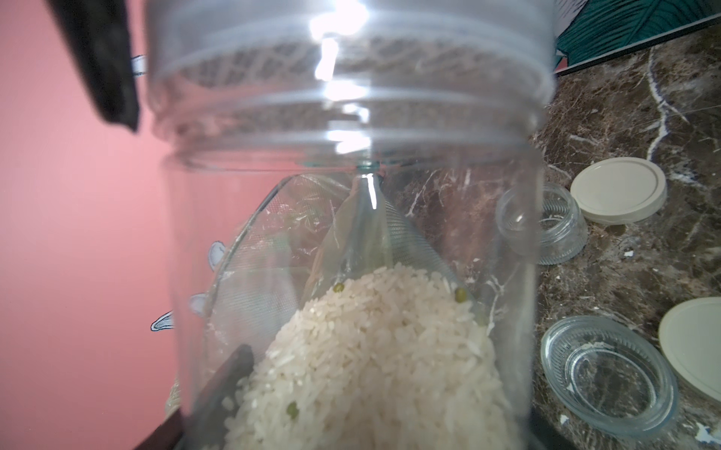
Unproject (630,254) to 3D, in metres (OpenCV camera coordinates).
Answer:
(0.301, 0.037, 0.274)

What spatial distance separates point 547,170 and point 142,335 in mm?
723

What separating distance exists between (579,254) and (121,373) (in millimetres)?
710

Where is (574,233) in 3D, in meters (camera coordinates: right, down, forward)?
(0.260, 0.017, 0.297)

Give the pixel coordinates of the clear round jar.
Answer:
[350,195]

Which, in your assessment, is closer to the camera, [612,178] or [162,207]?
[612,178]

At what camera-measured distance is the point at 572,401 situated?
0.815 feet

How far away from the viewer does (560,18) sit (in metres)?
0.459

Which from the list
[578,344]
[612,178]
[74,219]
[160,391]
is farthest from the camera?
[160,391]

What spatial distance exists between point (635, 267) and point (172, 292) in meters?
0.668

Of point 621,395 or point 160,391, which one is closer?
point 621,395

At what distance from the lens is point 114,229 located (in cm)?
42.7

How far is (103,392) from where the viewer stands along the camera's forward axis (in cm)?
41.5

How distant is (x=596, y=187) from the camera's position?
0.314 meters

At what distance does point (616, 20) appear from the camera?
1.397 feet

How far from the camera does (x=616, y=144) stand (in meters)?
0.339

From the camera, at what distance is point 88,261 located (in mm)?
408

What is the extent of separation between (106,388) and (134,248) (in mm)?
218
